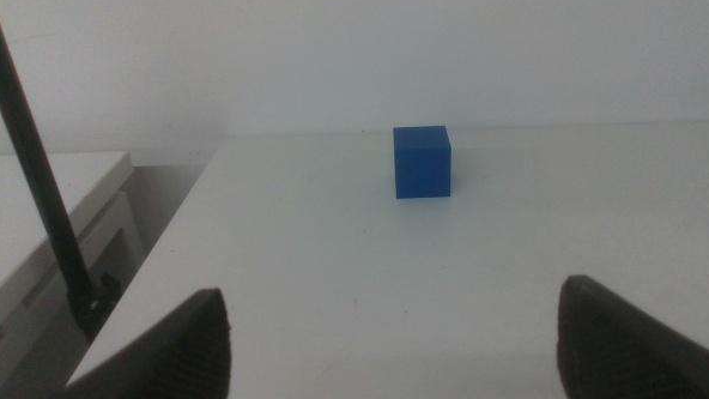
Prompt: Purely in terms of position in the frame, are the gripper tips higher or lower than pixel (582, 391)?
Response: In the frame, the gripper tips appear higher than pixel (582, 391).

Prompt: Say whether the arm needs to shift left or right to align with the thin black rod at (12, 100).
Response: Left, that's it.

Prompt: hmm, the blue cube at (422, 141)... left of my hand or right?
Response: Right, judging by the image.

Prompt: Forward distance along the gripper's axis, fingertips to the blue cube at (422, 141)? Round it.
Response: That'd be 37 centimetres.

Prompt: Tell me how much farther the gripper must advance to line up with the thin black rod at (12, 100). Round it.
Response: I'd say 32 centimetres.

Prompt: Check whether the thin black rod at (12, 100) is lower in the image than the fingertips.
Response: No.

